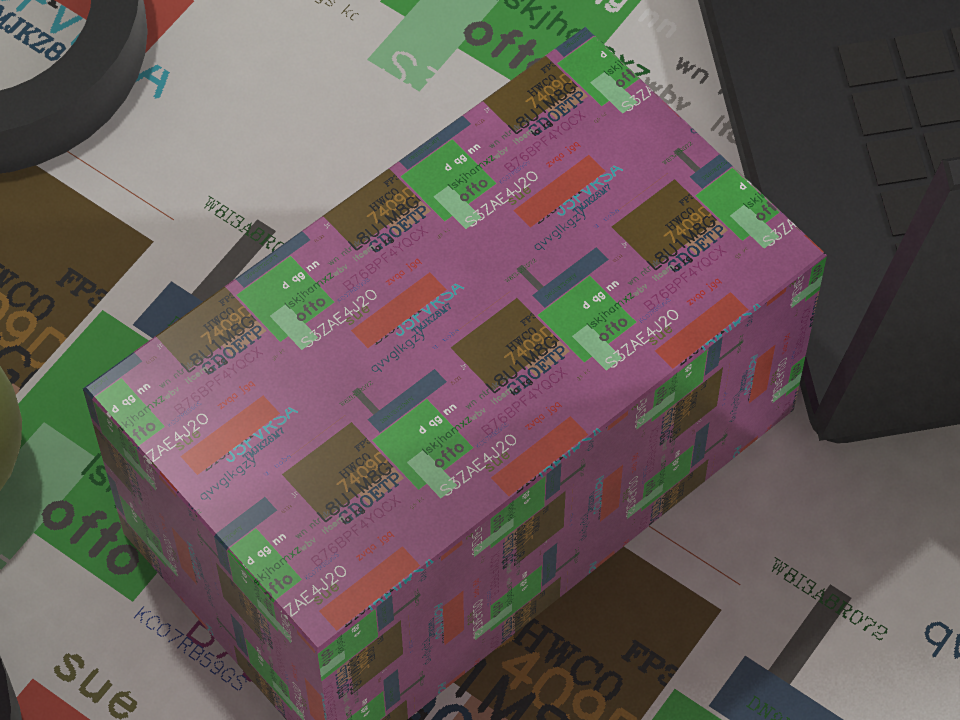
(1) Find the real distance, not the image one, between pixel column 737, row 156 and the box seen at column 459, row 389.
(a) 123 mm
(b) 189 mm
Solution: b
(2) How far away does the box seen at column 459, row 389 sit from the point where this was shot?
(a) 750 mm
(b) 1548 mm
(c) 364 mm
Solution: a
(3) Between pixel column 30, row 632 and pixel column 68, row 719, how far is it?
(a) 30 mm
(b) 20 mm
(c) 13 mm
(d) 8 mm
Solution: a
